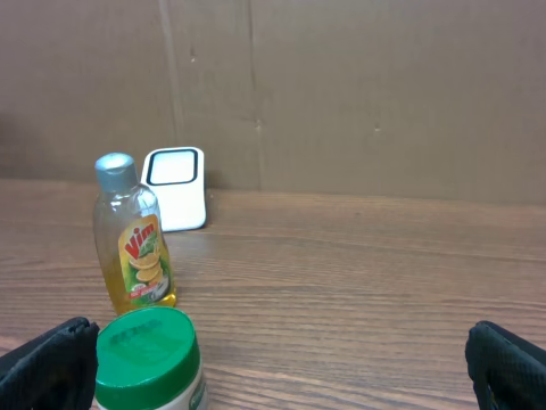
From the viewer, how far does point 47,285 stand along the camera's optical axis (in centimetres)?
43.6

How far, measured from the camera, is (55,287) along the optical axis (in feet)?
1.414

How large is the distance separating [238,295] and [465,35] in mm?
456

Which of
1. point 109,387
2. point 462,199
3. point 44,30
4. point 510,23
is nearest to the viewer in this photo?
point 109,387

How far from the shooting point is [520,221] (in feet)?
1.692

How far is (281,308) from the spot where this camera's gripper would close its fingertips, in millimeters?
293

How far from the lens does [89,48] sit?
2.071 ft

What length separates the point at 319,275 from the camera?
0.426 meters

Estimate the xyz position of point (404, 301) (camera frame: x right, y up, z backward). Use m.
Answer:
(0.137, -0.100, -0.377)

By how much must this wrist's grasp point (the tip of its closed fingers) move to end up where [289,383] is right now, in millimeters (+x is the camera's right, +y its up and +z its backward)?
(9, -110, -203)

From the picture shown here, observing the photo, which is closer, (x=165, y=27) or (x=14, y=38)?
(x=165, y=27)

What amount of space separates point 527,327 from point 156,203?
0.369 meters

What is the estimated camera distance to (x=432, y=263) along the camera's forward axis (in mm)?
435

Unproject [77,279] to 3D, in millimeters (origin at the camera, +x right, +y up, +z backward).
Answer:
(-228, -87, -443)

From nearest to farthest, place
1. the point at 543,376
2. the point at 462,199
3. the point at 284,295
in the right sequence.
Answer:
the point at 543,376 → the point at 284,295 → the point at 462,199

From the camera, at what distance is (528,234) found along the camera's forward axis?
482 millimetres

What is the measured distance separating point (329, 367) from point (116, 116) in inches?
22.52

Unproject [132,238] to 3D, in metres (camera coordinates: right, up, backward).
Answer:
(-0.123, -0.030, -0.332)

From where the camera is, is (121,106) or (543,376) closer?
(543,376)

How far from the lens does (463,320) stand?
0.347 meters

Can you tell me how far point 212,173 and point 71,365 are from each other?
0.598 metres

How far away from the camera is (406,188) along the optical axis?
0.598 meters

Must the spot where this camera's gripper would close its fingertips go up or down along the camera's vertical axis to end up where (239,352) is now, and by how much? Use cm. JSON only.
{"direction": "down", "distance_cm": 9.7}

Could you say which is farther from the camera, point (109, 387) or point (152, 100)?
point (152, 100)

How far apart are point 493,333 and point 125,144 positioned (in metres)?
0.705

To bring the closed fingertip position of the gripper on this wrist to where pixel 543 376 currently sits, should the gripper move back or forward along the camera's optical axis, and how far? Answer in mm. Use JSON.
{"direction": "back", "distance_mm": 29}

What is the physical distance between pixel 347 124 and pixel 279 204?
16.8 cm
